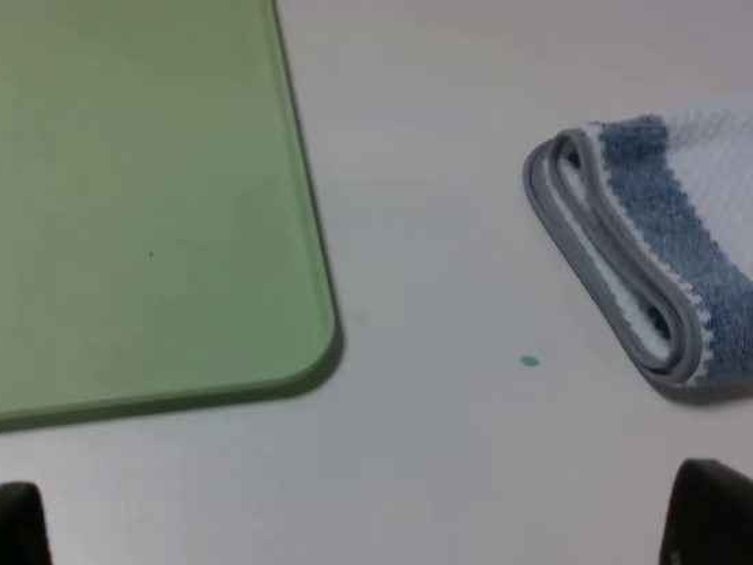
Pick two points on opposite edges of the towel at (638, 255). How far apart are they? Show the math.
Real span ≈ 13.0 cm
Edge pixels: (638, 117), (638, 368)
Apparent span = 368 - 117 = 251 px
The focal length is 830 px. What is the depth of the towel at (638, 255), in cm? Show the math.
Depth = focal length · real span / apparent span = 830 · 13.0 / 251 = 43.0 cm
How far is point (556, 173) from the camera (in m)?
0.42
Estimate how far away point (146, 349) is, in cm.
39.0
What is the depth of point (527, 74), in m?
0.50
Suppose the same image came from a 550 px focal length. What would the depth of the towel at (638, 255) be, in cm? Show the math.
Depth = focal length · real span / apparent span = 550 · 13.0 / 251 = 28.5 cm
